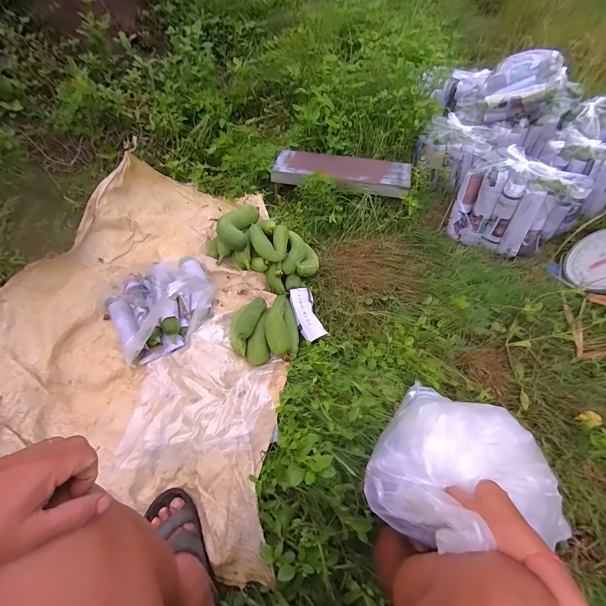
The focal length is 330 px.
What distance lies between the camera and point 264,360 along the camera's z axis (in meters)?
0.887

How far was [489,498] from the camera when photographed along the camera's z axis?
0.406 meters

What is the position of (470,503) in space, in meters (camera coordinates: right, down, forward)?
(0.213, 0.254, 0.413)

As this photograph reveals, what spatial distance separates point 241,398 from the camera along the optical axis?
2.633ft

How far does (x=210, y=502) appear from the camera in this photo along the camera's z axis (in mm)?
694

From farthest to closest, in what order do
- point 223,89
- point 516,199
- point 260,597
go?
point 223,89, point 516,199, point 260,597

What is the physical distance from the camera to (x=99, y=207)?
109.9cm

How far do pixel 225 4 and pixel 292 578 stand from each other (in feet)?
8.225

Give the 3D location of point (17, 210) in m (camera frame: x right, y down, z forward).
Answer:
(-0.864, -0.280, 0.983)

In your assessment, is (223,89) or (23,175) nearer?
(23,175)

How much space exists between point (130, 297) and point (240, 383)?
40.9 centimetres

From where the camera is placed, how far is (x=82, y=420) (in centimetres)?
81.0

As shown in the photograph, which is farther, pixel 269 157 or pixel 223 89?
pixel 223 89

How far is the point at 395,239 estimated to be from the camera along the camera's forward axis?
1.157 m

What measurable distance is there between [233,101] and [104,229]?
887mm

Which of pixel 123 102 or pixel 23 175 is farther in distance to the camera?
pixel 123 102

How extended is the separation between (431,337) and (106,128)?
134.5 centimetres

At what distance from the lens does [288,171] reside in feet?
3.936

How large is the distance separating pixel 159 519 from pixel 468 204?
1.244m

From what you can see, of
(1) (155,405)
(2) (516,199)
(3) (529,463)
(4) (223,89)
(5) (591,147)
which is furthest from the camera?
(4) (223,89)

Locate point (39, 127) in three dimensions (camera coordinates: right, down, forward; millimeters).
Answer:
(-909, -604, 1122)

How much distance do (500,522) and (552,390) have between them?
57.1cm

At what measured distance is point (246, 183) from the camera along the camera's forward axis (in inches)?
49.70
